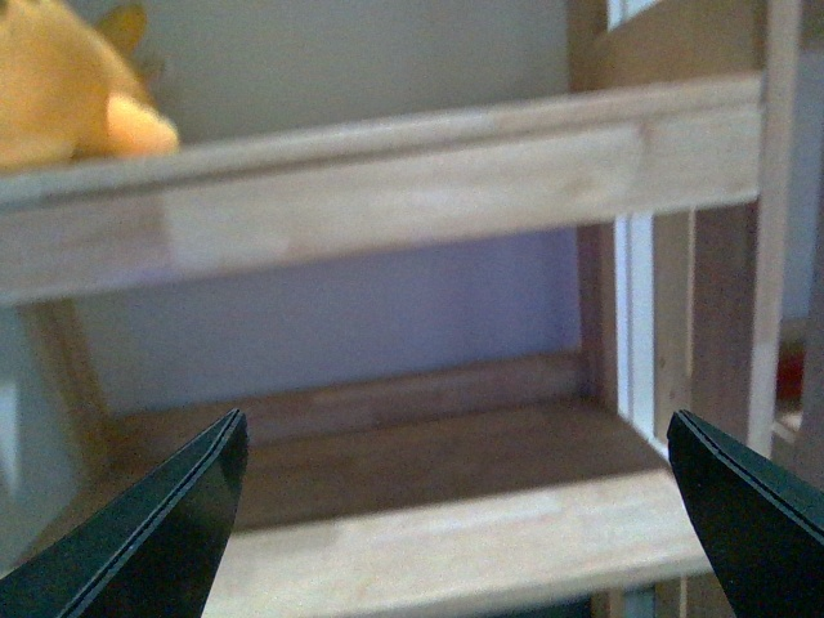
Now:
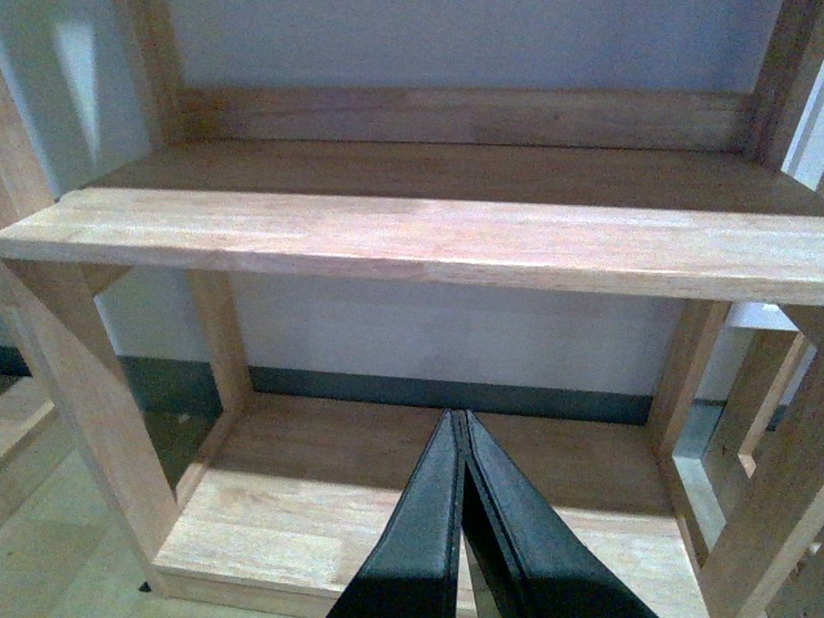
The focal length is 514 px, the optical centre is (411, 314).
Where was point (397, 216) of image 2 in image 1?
[321, 553]
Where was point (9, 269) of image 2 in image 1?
out of view
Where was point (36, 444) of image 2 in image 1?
out of view
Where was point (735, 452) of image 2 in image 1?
out of view
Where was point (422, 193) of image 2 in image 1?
[339, 511]
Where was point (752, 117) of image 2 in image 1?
[587, 370]
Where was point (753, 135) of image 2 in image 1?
[592, 383]
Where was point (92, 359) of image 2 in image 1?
out of view
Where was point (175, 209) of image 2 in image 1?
hidden
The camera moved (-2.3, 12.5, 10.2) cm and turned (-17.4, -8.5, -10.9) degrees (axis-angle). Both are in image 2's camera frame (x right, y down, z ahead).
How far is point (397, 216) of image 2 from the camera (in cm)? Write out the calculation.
In image 1: (321, 553)
Lens distortion: small
With the camera's turn undone = (321, 553) rotated by (17.4, 8.5, 10.9) degrees = (377, 368)
Parallax in y = 368 − 216 = 152 px
Pixels from centre = 368 − 314 = 54 px
Depth = (focal length × move down − pixels from centre × move ahead) / parallax = (514 × 12.5 − 54 × 10.2) / 152 = (6425 − 550.8) / 152 = 5874.2 / 152 = 38.6 cm
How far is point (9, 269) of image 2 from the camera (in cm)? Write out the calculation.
In image 1: out of view, so can't triangulate
Depth by eye ≈ 37.5 cm
